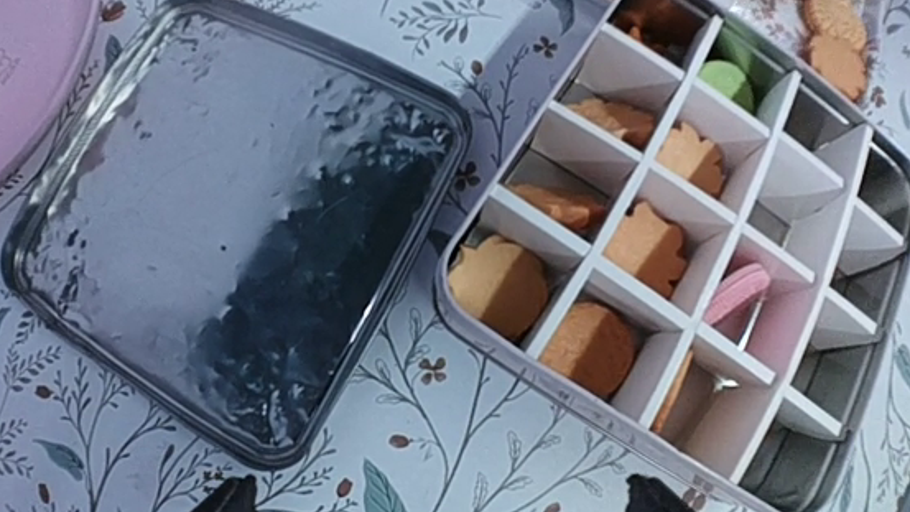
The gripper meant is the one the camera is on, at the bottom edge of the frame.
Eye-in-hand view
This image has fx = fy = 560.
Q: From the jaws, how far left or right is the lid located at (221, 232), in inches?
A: 3.9 left
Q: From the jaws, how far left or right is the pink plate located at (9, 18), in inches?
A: 10.8 left
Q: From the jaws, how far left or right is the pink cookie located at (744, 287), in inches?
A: 4.7 right
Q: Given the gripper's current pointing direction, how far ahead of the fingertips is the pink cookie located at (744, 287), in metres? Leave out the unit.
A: 0.107
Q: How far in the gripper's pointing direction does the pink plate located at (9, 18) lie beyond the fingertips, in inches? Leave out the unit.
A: 9.1
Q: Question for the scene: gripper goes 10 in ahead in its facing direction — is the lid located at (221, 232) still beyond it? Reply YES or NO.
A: NO
